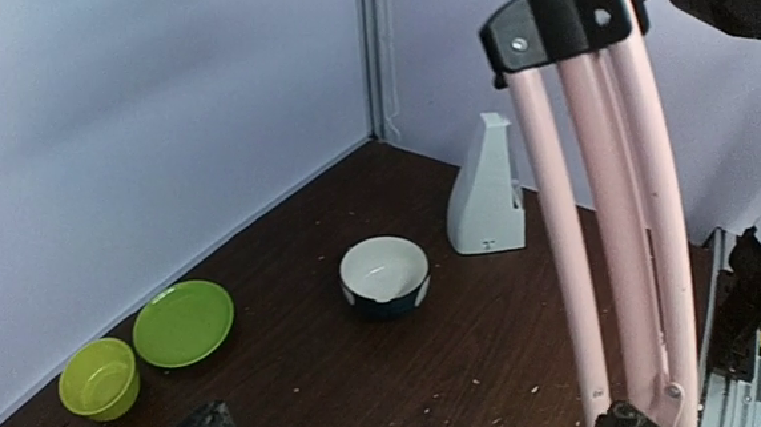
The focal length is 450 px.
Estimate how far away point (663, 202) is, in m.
0.138
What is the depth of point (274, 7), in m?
0.668
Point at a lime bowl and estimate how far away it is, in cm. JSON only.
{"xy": [100, 379], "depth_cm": 45.1}
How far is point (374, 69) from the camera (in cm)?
90.5
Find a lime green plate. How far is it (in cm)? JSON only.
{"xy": [185, 322], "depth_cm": 54.6}
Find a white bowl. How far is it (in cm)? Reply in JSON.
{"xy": [383, 269], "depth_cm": 60.0}
